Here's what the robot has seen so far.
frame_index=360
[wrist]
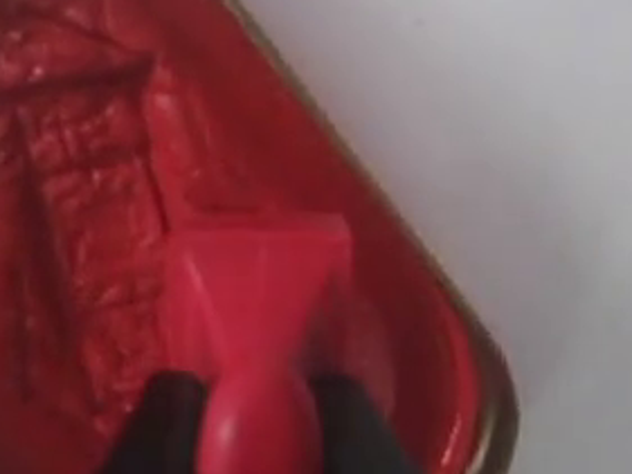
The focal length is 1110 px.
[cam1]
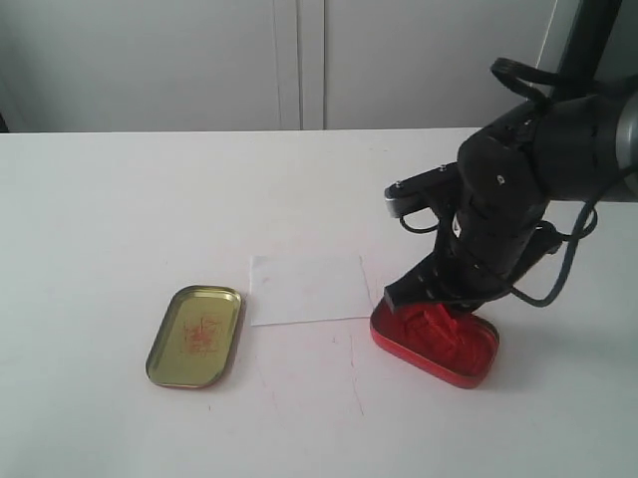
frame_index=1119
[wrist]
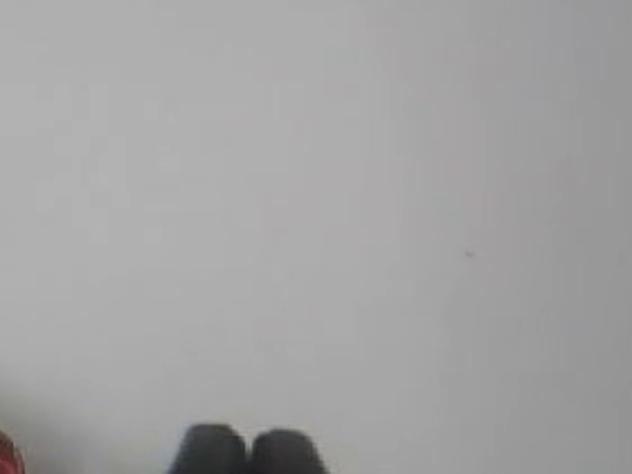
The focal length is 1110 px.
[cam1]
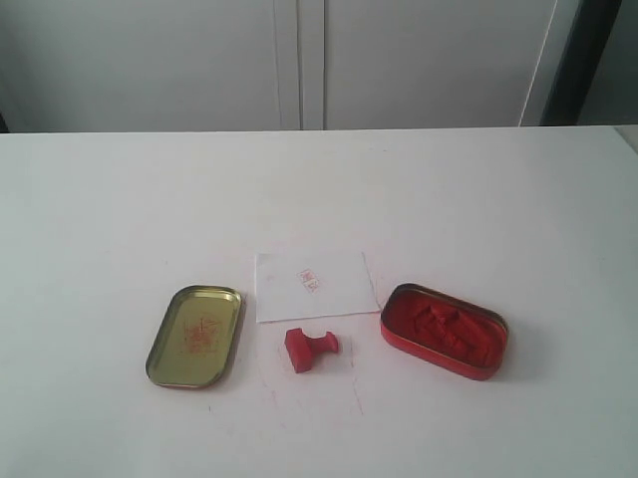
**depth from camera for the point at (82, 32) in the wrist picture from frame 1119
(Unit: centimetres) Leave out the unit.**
55.8

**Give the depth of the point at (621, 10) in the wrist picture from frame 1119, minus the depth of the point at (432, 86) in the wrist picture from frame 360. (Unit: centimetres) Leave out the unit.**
40.3

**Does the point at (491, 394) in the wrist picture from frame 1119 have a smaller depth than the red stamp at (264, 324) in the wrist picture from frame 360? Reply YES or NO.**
NO

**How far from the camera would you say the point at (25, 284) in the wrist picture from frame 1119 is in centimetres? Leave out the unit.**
44.6

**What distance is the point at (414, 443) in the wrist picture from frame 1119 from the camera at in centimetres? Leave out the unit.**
40.6

